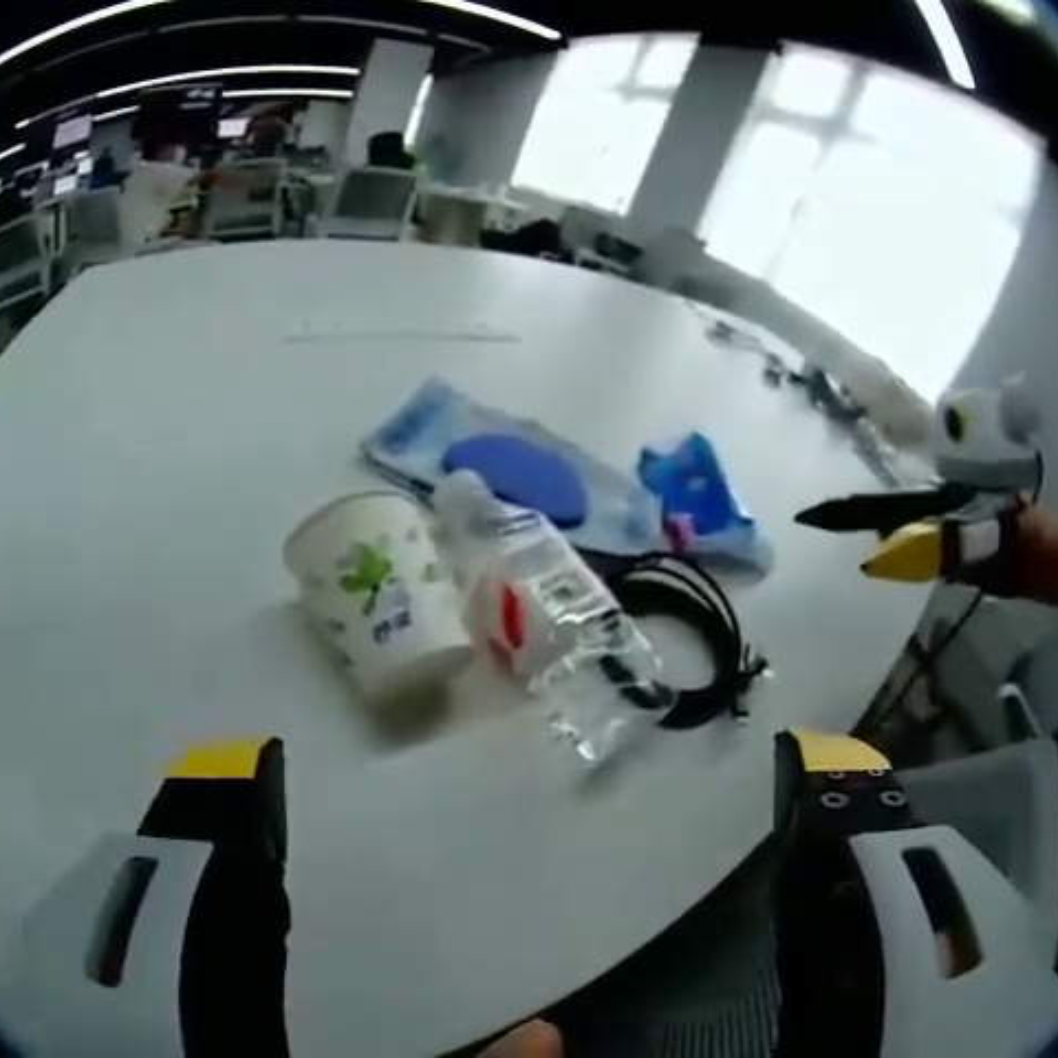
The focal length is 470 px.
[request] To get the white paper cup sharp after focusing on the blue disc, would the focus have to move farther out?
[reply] No.
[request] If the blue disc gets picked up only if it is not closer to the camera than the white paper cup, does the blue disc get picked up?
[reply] Yes.
